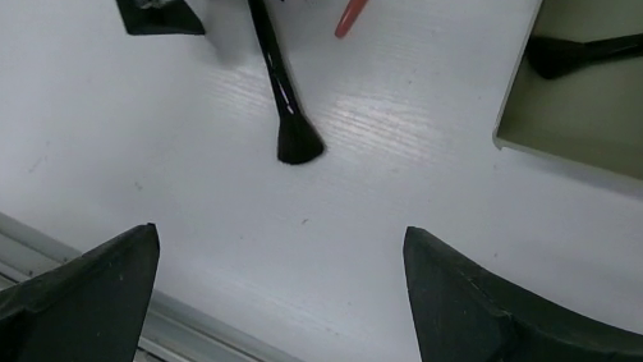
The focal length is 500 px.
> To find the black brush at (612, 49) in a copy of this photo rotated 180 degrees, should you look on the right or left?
left
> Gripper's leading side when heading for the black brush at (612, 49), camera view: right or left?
right
